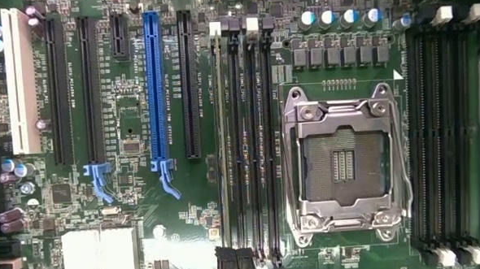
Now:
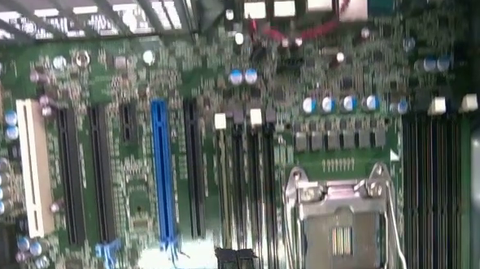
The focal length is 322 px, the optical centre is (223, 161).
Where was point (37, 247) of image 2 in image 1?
[22, 168]
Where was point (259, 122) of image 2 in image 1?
[256, 30]
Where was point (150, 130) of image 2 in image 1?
[142, 46]
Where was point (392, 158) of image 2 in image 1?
[396, 78]
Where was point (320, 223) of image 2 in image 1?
[321, 143]
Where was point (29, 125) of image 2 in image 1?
[14, 35]
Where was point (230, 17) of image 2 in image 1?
out of view
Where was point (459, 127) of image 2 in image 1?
[466, 42]
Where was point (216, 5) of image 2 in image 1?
out of view
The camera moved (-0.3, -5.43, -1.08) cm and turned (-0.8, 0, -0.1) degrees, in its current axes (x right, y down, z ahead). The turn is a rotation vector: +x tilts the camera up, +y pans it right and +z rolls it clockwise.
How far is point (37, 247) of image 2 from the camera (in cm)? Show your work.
Match in image 1: (22, 168)
Lens distortion: small
With the camera's turn undone = (22, 168) rotated by (0.8, 0, 0.1) degrees = (22, 163)
Parallax in y = 163 - 247 = -84 px
Pixels from centre = 163 - 161 = 2 px
Depth = (focal length · move down - pixels from centre · move ahead) / parallax = (322 · (-5.43) - 2 · (-1.08)) / (-84) = (-1748.46 - (-2.16)) / (-84) = -1746.3 / (-84) = 20.8 cm
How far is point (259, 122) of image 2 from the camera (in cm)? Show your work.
Match in image 1: (256, 30)
Lens distortion: small
With the camera's turn undone = (256, 30) rotated by (0.8, 0, 0.1) degrees = (256, 25)
Parallax in y = 25 - 122 = -97 px
Pixels from centre = 25 - 161 = -136 px
Depth = (focal length · move down - pixels from centre · move ahead) / parallax = (322 · (-5.43) - (-136) · (-1.08)) / (-97) = (-1748.46 - 146.88) / (-97) = -1895.34 / (-97) = 19.5 cm
